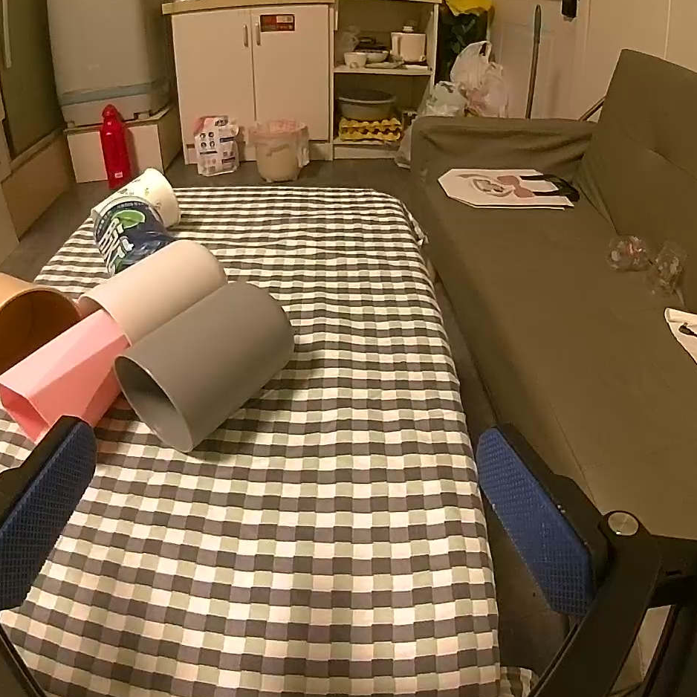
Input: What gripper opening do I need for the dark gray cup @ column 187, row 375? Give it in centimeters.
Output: ~6.6 centimeters
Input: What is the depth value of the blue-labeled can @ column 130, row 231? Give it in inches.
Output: ~14.7 inches
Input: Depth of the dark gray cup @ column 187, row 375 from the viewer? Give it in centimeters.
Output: ~24.5 centimeters
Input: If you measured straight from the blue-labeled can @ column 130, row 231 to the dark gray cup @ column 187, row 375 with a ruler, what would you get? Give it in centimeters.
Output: ~17.9 centimeters
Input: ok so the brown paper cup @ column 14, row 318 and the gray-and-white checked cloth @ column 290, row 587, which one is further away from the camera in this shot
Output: the brown paper cup
